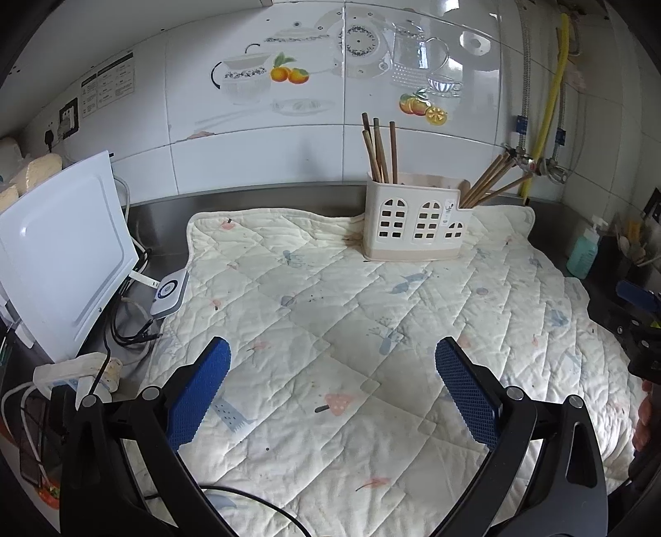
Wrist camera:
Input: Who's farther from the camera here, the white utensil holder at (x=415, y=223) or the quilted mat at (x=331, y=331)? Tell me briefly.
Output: Farther: the white utensil holder
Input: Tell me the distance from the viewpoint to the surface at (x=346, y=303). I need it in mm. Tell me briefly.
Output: Approximately 348 millimeters.
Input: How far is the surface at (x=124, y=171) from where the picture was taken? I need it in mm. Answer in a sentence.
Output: The surface at (x=124, y=171) sits about 375 millimeters away.
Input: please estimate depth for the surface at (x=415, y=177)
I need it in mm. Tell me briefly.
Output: Estimated at 413 millimeters.
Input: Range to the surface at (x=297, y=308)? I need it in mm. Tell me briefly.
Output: Roughly 339 millimeters.
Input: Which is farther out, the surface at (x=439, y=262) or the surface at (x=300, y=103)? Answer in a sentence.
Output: The surface at (x=439, y=262) is the farther one.
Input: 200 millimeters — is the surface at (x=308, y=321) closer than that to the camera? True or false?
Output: false
